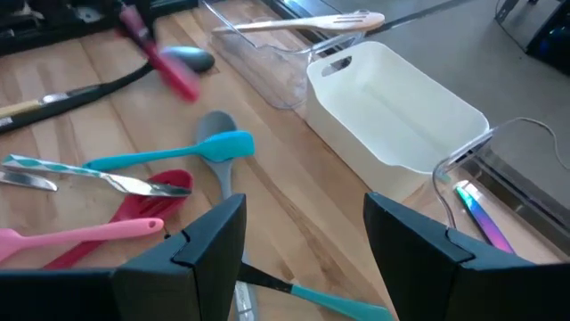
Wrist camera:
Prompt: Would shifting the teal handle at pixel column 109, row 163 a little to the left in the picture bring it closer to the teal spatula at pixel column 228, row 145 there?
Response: No.

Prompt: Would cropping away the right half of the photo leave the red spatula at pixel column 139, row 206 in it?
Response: Yes.

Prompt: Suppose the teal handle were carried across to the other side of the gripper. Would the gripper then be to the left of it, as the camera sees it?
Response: Yes.

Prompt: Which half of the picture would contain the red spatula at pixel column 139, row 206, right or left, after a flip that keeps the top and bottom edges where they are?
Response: Right.

